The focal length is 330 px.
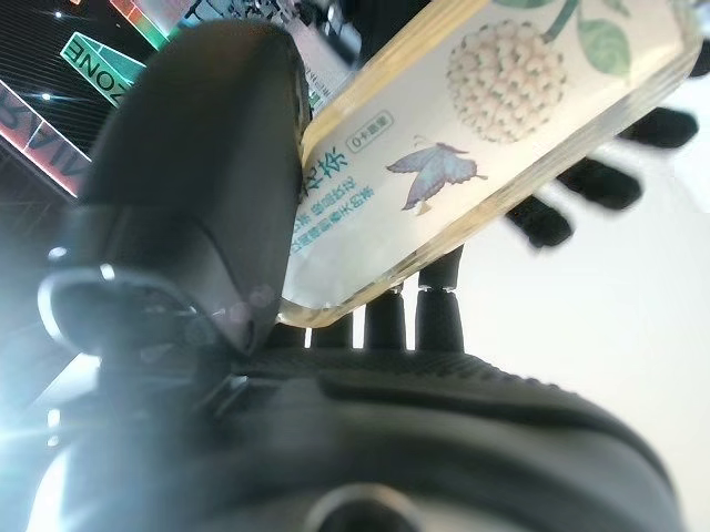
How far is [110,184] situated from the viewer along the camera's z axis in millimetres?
47

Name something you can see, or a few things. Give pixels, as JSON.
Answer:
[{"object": "bottle", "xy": [488, 143]}]

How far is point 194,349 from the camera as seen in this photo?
0.053 meters
